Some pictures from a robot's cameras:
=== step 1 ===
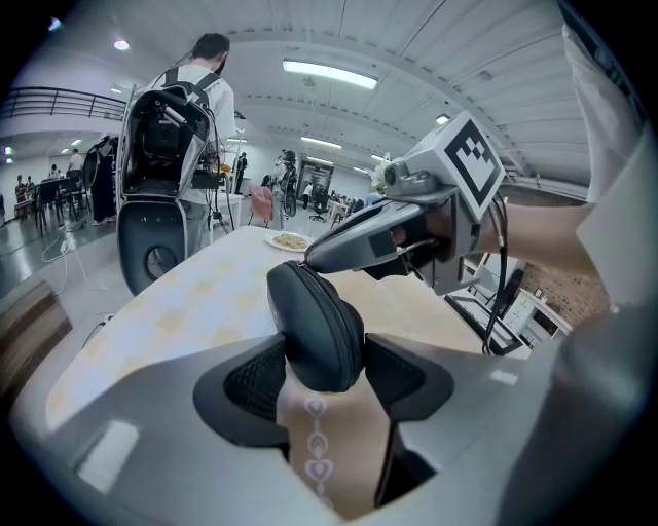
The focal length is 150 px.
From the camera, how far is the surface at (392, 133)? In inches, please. 112.7 in
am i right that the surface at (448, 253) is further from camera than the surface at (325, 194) no
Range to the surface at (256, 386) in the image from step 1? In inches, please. 2.3 in
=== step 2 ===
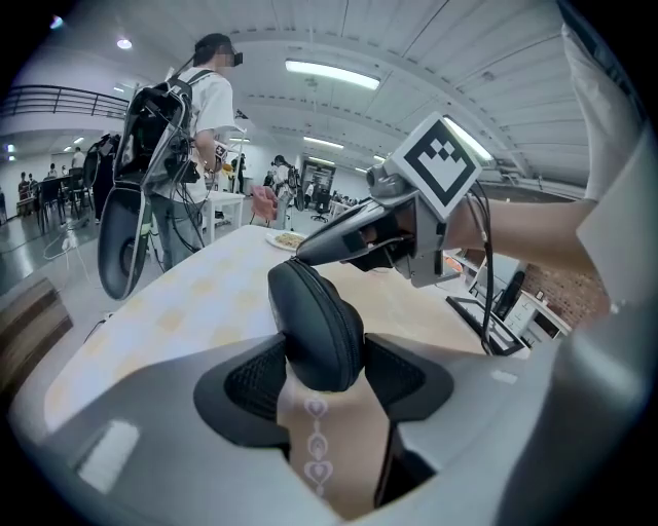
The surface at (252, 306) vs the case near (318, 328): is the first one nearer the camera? no
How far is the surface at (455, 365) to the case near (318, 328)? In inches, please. 2.7 in
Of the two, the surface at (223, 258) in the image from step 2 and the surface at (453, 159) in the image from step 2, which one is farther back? the surface at (223, 258) in the image from step 2
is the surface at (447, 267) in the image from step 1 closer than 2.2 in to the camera no
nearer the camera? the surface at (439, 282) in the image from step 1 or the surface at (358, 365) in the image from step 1 the surface at (358, 365) in the image from step 1
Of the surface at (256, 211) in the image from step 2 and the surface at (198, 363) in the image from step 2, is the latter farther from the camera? no
